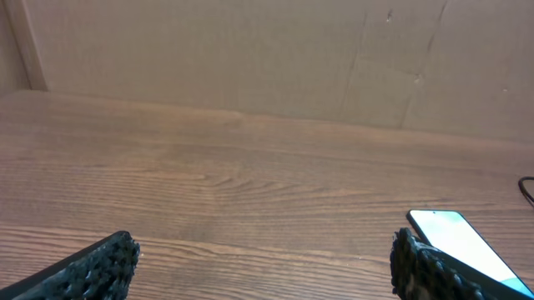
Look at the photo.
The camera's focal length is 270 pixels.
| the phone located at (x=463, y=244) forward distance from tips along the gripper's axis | 0.169 metres |
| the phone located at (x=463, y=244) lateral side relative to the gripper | Right |
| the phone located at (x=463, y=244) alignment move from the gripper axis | Right by 0.235 metres; down by 0.171 metres |
